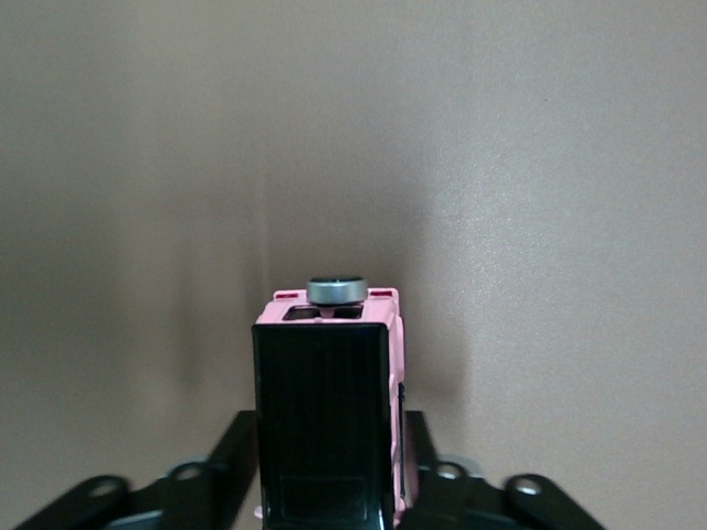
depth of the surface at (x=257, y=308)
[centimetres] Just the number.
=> 17.2
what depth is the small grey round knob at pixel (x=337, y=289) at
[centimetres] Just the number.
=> 13.8
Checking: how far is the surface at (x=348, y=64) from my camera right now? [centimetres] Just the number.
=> 16.1
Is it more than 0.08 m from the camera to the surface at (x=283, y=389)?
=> yes
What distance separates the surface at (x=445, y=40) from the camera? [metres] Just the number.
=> 0.156
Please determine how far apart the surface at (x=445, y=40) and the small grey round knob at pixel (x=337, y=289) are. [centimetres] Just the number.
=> 10.0
